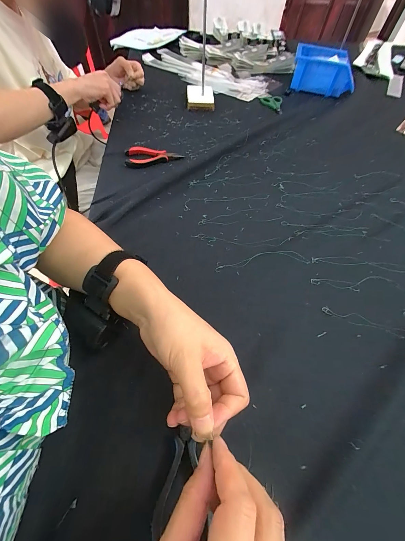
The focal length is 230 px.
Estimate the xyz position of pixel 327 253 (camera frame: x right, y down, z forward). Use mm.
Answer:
(204, -27, 371)

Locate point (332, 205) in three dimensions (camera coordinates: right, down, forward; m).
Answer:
(0.246, -0.123, 0.429)

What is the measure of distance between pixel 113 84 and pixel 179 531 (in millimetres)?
713

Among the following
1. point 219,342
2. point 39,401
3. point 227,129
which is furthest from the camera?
point 227,129

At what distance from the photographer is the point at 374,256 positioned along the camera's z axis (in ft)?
1.232

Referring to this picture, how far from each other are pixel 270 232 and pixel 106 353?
305 millimetres

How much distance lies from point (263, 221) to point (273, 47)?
0.806 meters

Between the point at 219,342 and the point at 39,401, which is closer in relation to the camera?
the point at 39,401

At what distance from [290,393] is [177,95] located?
29.03 inches

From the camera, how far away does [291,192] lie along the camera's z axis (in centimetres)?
45.0

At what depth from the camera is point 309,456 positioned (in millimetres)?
233

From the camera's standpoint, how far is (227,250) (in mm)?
365

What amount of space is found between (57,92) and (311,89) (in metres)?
0.665

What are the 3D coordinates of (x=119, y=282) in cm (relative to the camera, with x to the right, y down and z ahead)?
(-8.7, 1.3, 23.8)

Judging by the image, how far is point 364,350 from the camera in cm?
29.4

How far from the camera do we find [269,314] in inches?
12.30

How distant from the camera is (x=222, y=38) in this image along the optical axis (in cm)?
83.7

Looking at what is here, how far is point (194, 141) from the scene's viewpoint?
515 millimetres

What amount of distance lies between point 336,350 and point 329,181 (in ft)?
1.136

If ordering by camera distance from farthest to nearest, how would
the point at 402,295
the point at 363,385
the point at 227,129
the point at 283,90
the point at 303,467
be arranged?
the point at 283,90 > the point at 227,129 > the point at 402,295 > the point at 363,385 > the point at 303,467

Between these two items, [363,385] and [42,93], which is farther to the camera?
[42,93]

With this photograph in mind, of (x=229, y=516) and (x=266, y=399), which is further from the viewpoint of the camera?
(x=266, y=399)

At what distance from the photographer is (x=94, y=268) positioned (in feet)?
0.810
